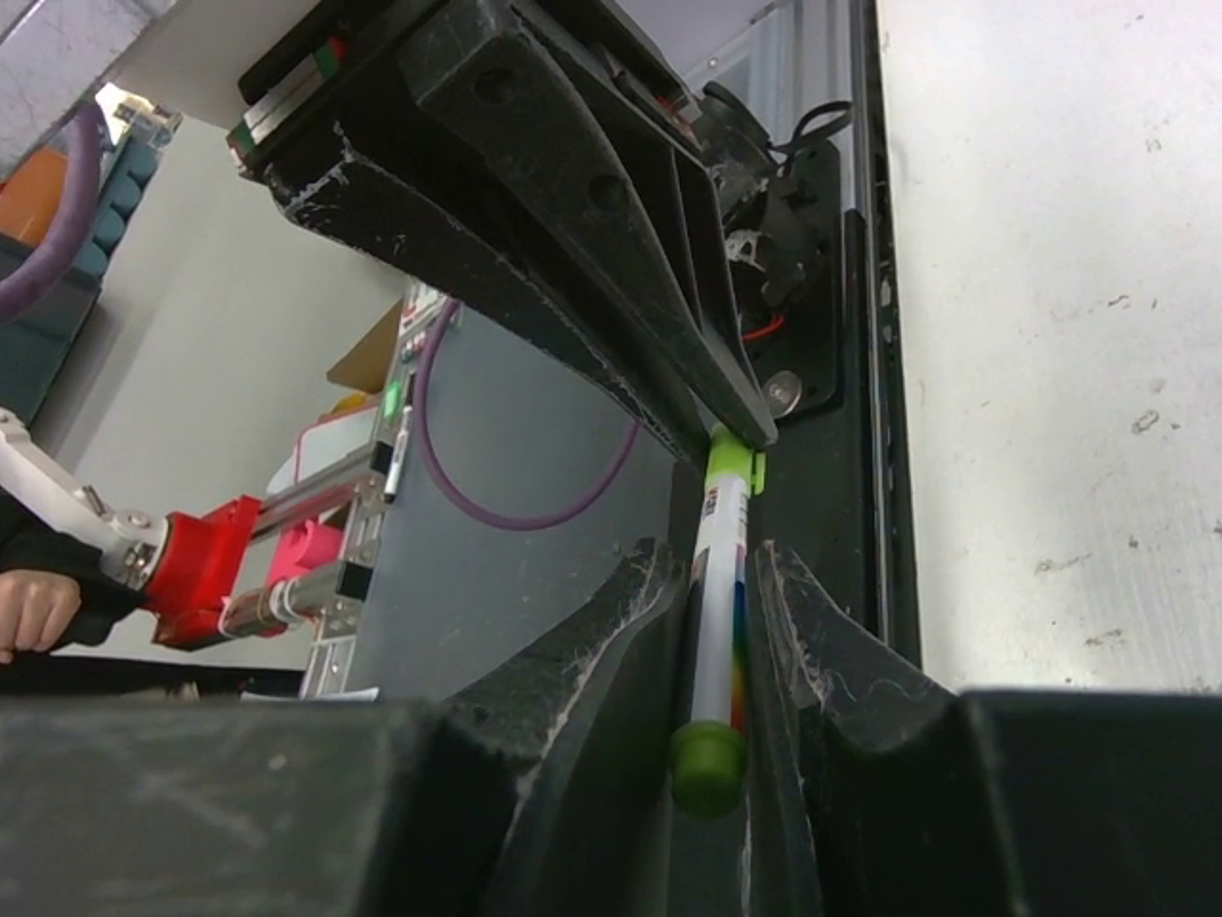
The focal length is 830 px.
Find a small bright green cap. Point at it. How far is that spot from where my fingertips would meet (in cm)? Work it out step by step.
Where the fingertips would meet: at (710, 558), depth: about 14.9 cm
Small bright green cap: at (707, 744), depth: about 9.8 cm
Forward = object depth - fingertip depth = 9.8 - 14.9 = -5.1 cm
Right of the fingertips: about 0.1 cm
Down from the fingertips: about 1.6 cm
Straight-line distance = sqrt(forward^2 + right^2 + down^2) = sqrt((-5.1)^2 + 0.1^2 + 1.6^2) = 5.3 cm
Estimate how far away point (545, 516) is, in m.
0.596
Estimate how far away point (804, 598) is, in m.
0.109
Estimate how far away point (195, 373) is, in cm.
220.2
